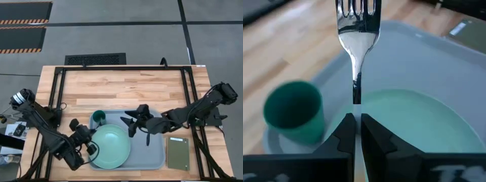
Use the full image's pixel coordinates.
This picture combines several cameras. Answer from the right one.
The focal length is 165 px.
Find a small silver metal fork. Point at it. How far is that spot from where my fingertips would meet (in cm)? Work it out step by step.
Where the fingertips would meet: pixel (357, 121), depth ≈ 11.0 cm
Small silver metal fork: pixel (355, 30), depth ≈ 9.7 cm
Forward = object depth - fingertip depth = 9.7 - 11.0 = -1.3 cm
Right of the fingertips ≈ -0.2 cm
Down from the fingertips ≈ -5.6 cm
Total distance = √(forward² + right² + down²) = √((-1.3)² + (-0.2)² + (-5.6)²) = 5.8 cm
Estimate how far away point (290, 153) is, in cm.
28.1
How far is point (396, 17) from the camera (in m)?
0.506
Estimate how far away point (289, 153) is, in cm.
28.1
